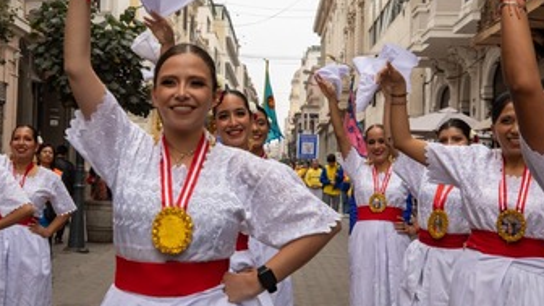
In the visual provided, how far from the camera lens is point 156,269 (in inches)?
120

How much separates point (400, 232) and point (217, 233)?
4.62 meters

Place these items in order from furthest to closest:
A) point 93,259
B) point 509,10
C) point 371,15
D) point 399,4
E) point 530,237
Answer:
point 371,15 → point 399,4 → point 93,259 → point 530,237 → point 509,10

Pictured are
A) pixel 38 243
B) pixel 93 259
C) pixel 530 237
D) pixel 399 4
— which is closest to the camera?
pixel 530 237

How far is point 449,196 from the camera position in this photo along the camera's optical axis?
6123mm

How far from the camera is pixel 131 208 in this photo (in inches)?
121

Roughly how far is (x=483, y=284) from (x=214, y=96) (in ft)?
7.14

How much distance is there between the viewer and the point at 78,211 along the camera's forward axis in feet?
52.2

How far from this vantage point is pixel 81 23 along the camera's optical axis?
3.09 metres

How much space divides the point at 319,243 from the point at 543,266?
1.83m

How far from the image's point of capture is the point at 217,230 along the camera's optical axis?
10.1ft

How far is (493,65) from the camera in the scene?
22039 millimetres

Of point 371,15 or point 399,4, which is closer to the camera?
point 399,4

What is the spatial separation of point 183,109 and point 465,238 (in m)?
3.38

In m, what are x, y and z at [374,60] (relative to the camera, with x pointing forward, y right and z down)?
(5.66, 0.66, -0.60)

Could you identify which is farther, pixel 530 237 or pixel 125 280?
pixel 530 237

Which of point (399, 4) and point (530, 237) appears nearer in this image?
point (530, 237)

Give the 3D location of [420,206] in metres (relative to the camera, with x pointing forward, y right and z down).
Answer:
(6.37, 1.06, 0.38)

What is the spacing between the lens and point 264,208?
3.28 m

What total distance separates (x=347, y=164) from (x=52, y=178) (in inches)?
98.2

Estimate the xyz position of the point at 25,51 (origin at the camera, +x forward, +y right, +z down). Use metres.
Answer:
(20.91, -6.11, -2.53)

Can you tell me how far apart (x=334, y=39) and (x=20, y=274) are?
6620 cm

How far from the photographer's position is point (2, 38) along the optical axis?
16.3 meters
